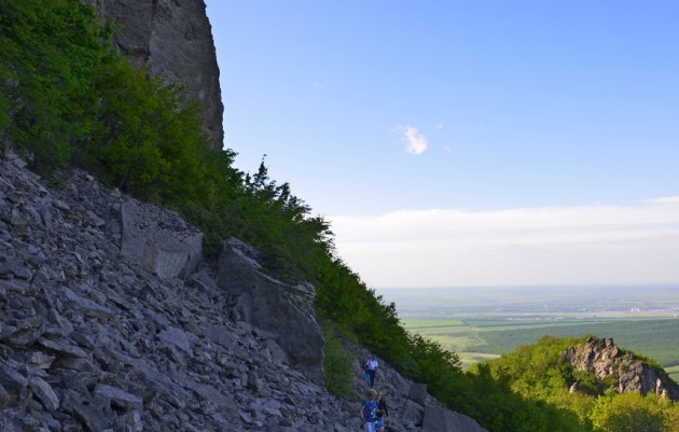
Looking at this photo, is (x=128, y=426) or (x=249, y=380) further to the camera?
(x=249, y=380)

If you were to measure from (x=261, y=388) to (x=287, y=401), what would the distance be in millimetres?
762

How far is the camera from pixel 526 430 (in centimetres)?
3140

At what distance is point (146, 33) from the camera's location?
120ft

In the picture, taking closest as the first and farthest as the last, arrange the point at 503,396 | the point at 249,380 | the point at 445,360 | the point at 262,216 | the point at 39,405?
1. the point at 39,405
2. the point at 249,380
3. the point at 262,216
4. the point at 503,396
5. the point at 445,360

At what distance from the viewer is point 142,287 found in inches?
540

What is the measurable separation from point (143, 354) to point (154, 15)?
33591 mm

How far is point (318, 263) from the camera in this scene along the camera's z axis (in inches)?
1162

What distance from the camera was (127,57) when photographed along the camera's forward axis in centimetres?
3524

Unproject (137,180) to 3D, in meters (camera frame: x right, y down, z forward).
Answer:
(-7.77, -1.37, 21.76)

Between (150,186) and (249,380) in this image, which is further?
(150,186)

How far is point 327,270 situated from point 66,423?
81.0 ft

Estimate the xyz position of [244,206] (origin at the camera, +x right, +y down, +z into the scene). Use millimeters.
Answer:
(-4597, -468, 27093)

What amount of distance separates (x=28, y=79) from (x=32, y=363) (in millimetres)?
12275

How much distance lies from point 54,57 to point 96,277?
9.15 metres

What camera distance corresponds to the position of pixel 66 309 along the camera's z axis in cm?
939

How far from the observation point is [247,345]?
1542 cm

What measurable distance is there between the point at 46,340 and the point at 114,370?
4.01 ft

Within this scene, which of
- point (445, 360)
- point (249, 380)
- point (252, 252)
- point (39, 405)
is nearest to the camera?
point (39, 405)

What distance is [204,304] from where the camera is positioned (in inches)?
639

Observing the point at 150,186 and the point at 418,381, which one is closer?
the point at 150,186

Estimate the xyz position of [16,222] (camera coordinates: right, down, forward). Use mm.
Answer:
(-6427, 129, 11373)

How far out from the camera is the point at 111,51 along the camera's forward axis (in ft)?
83.1
